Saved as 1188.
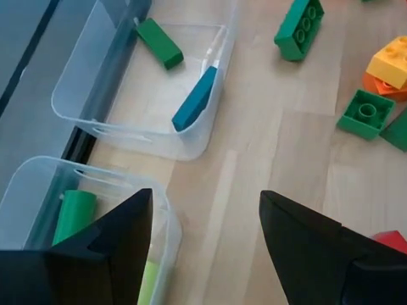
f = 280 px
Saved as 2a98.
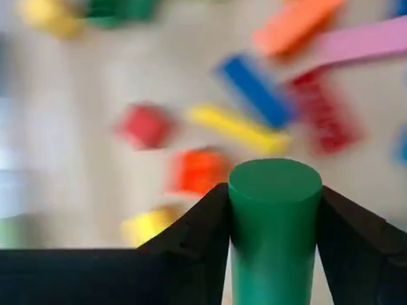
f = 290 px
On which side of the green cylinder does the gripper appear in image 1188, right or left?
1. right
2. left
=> 1
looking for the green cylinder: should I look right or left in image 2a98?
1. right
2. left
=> 1
